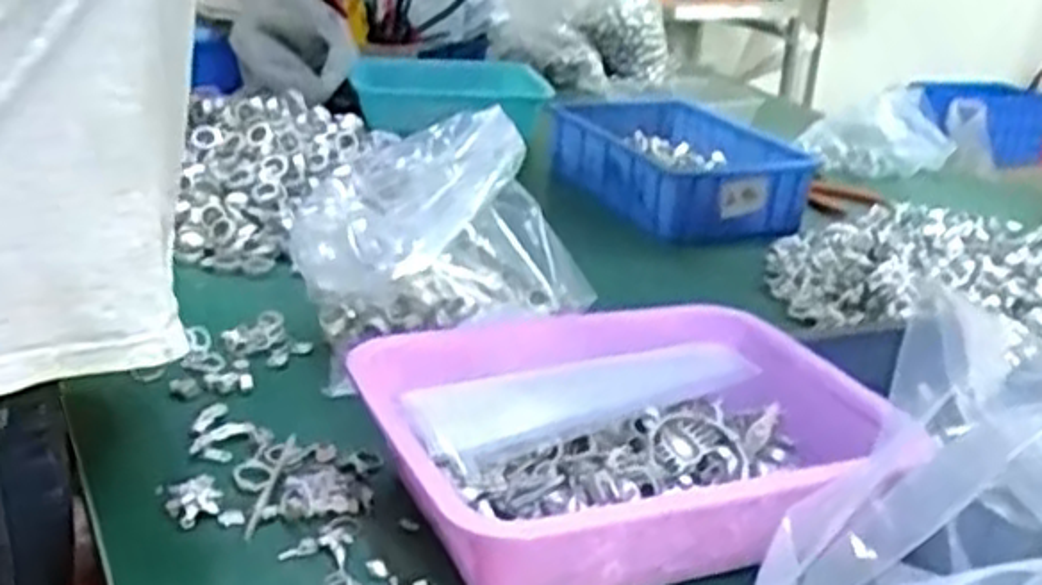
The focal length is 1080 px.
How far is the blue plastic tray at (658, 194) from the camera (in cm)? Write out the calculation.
Endpoints: (551, 163), (816, 163)
Real size ~ 32.3 cm
Apparent size = 816 - 551 = 265 px
Distance from the camera = focal length * real size / apparent size = 1080 * 32.3 / 265 = 131.6 cm
